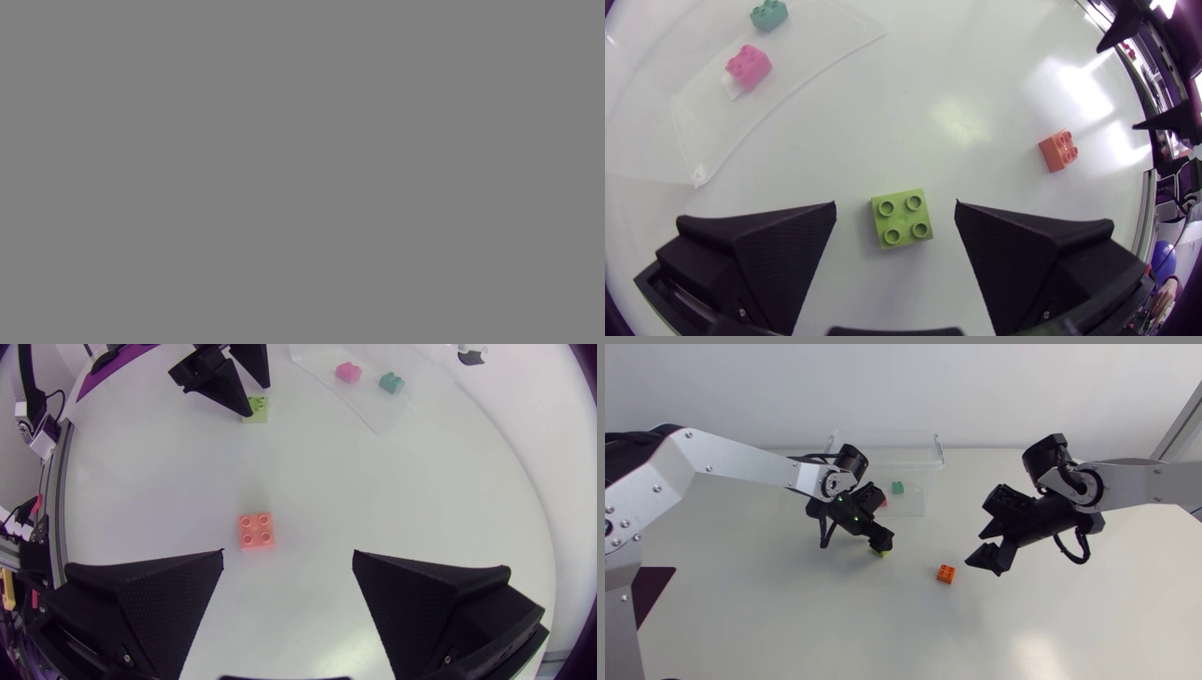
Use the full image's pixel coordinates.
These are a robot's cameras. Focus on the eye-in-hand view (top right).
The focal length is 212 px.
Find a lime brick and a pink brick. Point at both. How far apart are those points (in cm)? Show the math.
Lime brick: at (903, 218), depth ≈ 11.6 cm
Pink brick: at (748, 65), depth ≈ 13.3 cm
Offset across the image ≈ 16.6 cm
Depth offset = 13.3 − 11.6 = 1.7 cm
Straight-line distance = √(offset across the image² + depth offset²) = √(16.6² + 1.7²) = 16.7 cm
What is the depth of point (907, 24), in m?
0.189
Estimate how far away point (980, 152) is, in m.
0.155
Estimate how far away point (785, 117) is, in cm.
14.6
